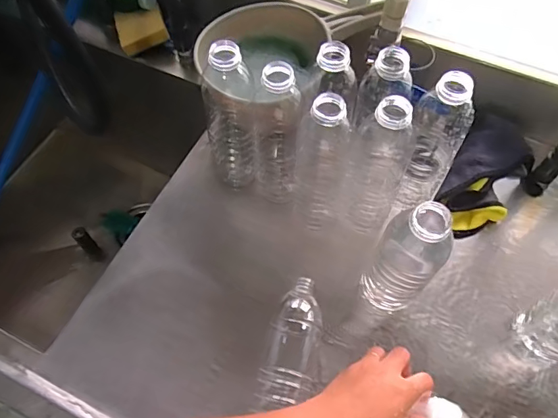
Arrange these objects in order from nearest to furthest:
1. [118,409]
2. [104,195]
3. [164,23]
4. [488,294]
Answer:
1. [118,409]
2. [488,294]
3. [164,23]
4. [104,195]

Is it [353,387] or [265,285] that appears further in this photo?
[265,285]

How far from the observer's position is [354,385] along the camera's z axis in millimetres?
411

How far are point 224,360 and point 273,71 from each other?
0.318 meters

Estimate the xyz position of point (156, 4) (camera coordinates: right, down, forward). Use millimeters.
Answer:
(-198, -332, 729)

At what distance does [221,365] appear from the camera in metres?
0.505

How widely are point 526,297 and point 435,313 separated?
0.116 m

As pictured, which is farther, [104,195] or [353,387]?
[104,195]

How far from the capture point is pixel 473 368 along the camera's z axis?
499 millimetres

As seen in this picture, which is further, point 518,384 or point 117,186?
point 117,186

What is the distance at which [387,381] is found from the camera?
41.4 cm

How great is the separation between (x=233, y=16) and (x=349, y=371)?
470mm

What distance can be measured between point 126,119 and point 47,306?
46.6 cm

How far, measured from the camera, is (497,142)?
1.987 feet

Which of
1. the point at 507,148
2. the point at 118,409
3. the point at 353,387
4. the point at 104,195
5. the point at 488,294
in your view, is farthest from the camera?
the point at 104,195

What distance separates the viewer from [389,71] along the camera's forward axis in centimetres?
44.4

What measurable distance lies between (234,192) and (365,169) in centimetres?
18.4

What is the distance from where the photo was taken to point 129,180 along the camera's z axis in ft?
3.517

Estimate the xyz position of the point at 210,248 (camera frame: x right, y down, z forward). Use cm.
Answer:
(-8.5, 4.9, 56.3)

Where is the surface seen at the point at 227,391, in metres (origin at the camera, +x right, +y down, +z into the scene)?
(-0.057, 0.201, 0.494)

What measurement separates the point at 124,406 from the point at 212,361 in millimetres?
102

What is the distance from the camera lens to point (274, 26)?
63.3cm

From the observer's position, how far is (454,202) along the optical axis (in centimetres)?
57.9
